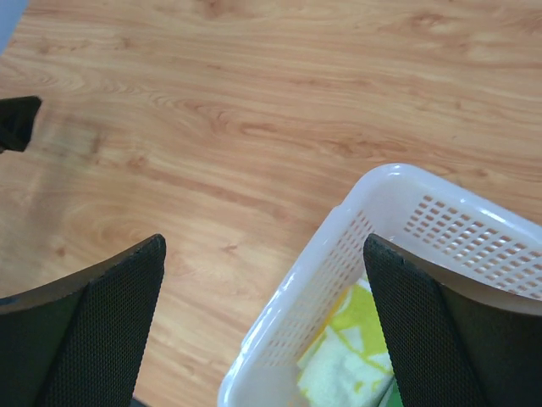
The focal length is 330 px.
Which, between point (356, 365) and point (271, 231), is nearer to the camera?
point (356, 365)

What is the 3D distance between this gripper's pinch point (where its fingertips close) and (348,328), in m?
0.177

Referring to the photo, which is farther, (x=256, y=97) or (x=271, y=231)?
(x=256, y=97)

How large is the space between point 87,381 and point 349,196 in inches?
8.85

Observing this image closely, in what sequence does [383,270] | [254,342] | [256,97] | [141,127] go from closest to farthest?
[383,270] → [254,342] → [256,97] → [141,127]

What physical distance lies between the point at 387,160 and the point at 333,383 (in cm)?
23.9

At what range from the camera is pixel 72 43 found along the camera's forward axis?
0.579 metres

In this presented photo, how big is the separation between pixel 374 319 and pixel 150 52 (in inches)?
19.81

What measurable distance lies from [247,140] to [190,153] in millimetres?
83

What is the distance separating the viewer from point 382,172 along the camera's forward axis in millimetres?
269

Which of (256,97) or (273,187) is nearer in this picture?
(273,187)

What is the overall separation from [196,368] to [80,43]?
57.0cm

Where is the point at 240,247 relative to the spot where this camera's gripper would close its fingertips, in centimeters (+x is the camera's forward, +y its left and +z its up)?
(24.8, 3.2, -3.4)

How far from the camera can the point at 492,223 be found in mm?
242

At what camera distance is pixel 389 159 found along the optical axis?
375 mm

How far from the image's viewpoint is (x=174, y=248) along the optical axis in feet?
1.383

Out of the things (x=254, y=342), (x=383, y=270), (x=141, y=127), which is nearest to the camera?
(x=383, y=270)

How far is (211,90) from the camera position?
0.469 m

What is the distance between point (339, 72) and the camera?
0.421 meters

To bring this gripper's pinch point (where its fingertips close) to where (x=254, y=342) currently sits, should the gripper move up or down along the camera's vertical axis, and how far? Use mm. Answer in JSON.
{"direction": "down", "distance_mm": 92}

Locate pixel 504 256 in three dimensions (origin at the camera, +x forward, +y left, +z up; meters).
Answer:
(0.265, -0.194, -0.044)

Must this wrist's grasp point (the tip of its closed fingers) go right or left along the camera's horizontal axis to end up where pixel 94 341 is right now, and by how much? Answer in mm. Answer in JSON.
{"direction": "left", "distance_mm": 47}

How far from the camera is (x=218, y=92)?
0.465 metres

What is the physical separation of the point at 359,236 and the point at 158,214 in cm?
26.8

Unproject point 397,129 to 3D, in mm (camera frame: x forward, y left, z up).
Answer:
(382, -152, 85)

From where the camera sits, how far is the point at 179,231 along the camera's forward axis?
42.5 cm

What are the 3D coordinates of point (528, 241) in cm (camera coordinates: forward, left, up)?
(23.1, -18.6, -2.8)
